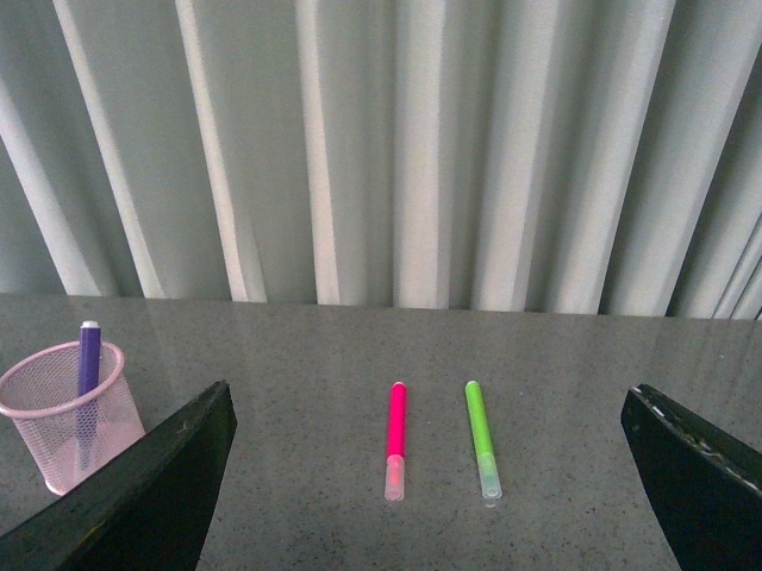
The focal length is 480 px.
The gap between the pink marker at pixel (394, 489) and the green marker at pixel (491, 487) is 6 cm.
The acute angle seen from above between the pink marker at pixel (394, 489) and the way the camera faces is 3 deg.
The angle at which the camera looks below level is 28 deg.
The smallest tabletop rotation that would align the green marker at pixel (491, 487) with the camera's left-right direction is 88 deg.
